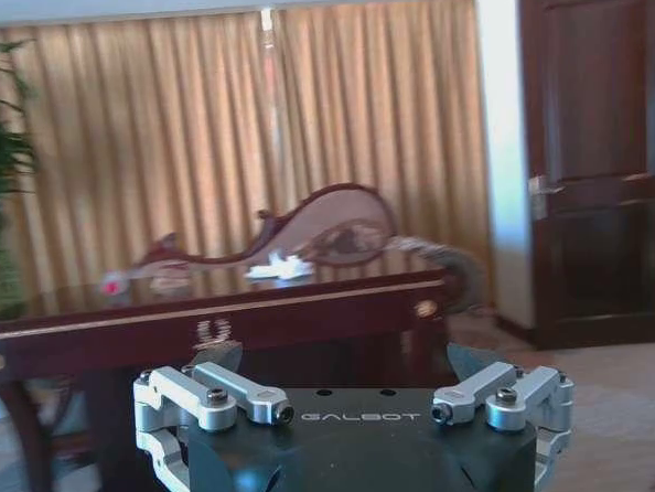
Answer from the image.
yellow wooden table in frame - no
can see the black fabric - no
range to the table at (x=253, y=316) - 1.07 meters
